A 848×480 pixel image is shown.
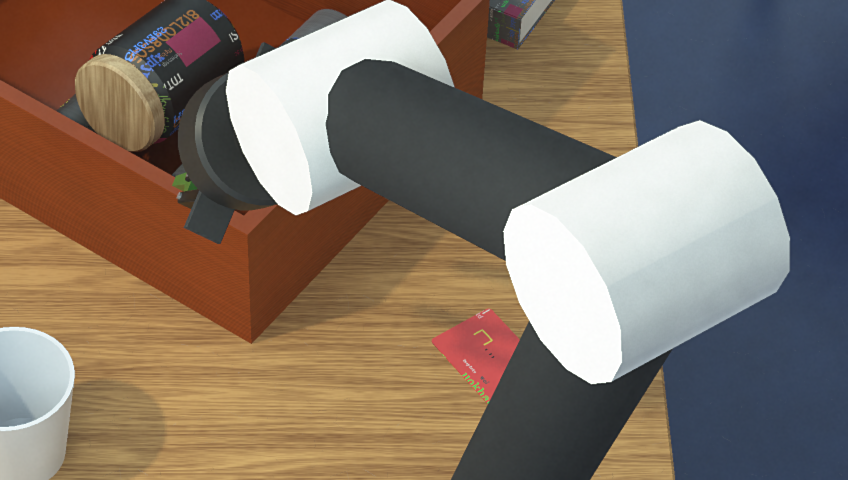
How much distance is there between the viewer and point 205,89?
4.519 feet

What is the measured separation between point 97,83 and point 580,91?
397mm

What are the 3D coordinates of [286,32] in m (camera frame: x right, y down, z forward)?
(-0.111, -0.168, 1.880)

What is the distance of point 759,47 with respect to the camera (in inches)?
110.13

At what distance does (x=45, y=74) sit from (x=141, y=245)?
0.763ft

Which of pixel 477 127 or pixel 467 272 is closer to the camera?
pixel 477 127

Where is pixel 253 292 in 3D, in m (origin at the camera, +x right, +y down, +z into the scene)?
(-0.120, 0.037, 1.635)

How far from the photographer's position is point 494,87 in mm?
1851

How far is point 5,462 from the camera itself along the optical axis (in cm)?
155.0

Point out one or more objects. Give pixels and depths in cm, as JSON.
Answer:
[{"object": "jar", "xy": [155, 71], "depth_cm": 167.5}]

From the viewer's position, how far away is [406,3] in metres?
1.79

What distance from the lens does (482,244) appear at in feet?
3.63

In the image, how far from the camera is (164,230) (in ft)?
5.39

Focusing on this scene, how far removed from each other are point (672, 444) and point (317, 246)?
815 mm

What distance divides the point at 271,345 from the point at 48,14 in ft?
1.27

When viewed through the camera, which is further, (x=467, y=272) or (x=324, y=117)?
(x=467, y=272)

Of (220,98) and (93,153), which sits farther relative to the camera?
(93,153)

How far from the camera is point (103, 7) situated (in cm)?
189.2
